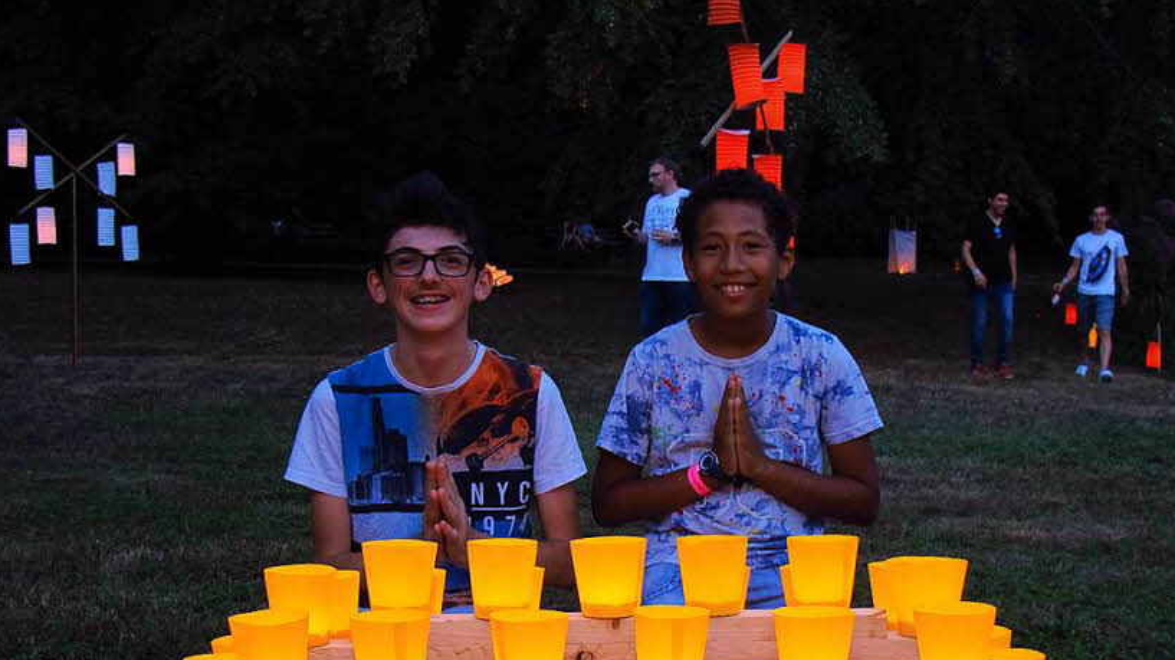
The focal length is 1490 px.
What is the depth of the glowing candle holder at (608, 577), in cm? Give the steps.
Opposite edges: (608, 536), (608, 619)
Physical size ≈ 15.4 cm
Size in the image = 619 - 536 = 83 px
Distance from the camera = focal length * physical size / size in the image = 1490 * 15.4 / 83 = 276.5 cm
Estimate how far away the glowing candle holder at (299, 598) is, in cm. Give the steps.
Opposite edges: (312, 563), (312, 645)
Physical size ≈ 15.1 cm
Size in the image = 645 - 563 = 82 px
Distance from the camera = focal length * physical size / size in the image = 1490 * 15.1 / 82 = 274.4 cm
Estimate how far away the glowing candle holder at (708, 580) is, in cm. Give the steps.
Opposite edges: (713, 535), (713, 616)
Physical size ≈ 15.3 cm
Size in the image = 616 - 535 = 81 px
Distance from the camera = focal length * physical size / size in the image = 1490 * 15.3 / 81 = 281.4 cm
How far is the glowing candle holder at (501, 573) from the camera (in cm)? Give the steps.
Opposite edges: (486, 538), (486, 619)
Physical size ≈ 14.8 cm
Size in the image = 619 - 538 = 81 px
Distance from the camera = focal length * physical size / size in the image = 1490 * 14.8 / 81 = 272.2 cm
